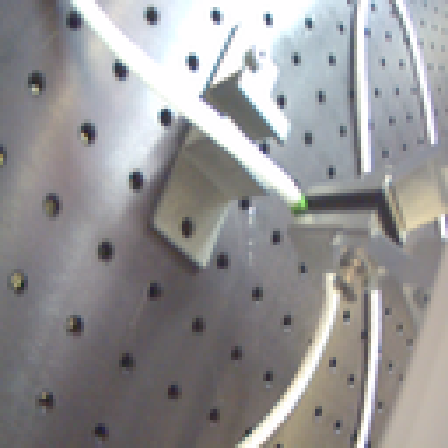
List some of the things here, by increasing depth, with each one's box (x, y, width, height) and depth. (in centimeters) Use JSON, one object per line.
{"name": "metal bracket", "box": [206, 28, 84, 116], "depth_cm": 13.5}
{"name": "metal bracket", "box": [154, 130, 112, 136], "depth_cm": 14.8}
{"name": "white cable", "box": [354, 0, 17, 175], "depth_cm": 22.1}

